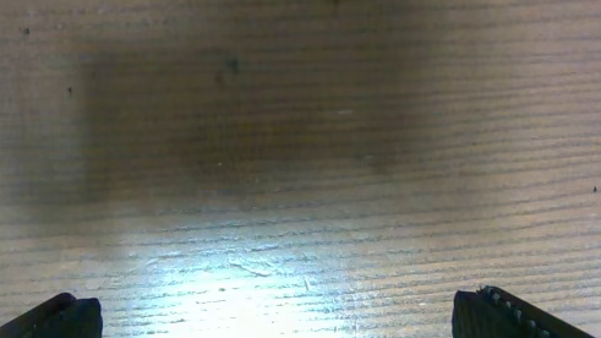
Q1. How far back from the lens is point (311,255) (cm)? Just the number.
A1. 13.7

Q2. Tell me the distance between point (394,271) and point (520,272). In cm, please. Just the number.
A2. 4.9

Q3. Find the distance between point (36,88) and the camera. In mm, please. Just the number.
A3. 117

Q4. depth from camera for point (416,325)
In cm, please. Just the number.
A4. 14.7

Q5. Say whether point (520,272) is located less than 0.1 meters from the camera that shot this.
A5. No

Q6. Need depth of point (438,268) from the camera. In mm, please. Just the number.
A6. 146

